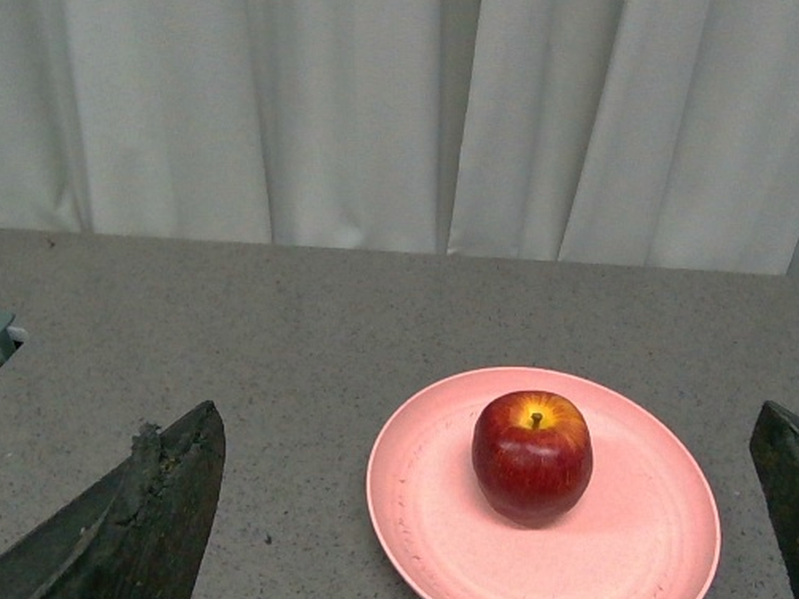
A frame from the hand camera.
vertical error from the gripper's centerline to the plate at (594, 583), wrist view: down 27.0 centimeters
fingers to the apple at (531, 448) forward along the gripper's pointing direction: 20.6 centimeters
the plate at (594, 583) distance along gripper axis: 16.8 centimeters
vertical error from the gripper's centerline to the apple at (531, 448), wrist view: down 19.5 centimeters
